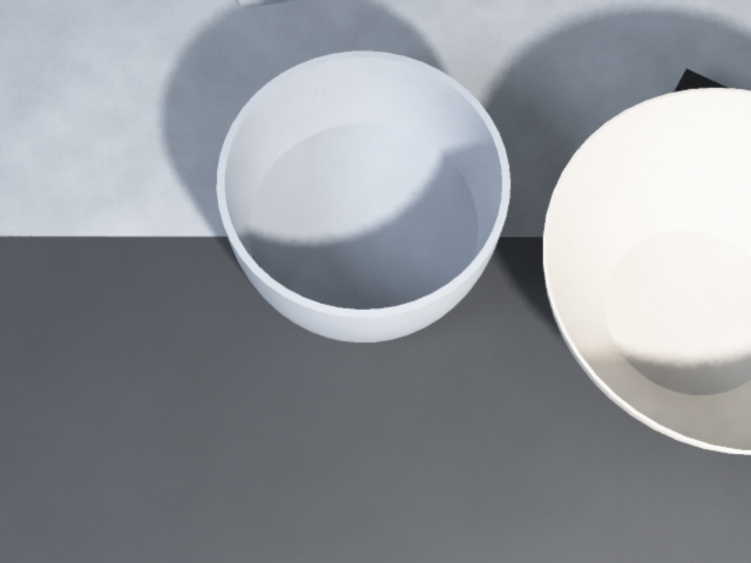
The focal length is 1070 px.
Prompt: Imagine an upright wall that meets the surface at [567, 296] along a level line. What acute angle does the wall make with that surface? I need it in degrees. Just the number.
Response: 33

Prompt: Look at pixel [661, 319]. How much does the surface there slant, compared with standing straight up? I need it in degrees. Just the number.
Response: 90

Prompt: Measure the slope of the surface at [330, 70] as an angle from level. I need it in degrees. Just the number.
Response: 89

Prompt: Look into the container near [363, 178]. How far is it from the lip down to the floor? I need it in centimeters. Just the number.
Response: 5.4

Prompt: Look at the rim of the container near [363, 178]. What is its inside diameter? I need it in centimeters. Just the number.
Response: 12.2

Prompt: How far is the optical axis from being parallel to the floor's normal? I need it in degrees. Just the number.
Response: 20

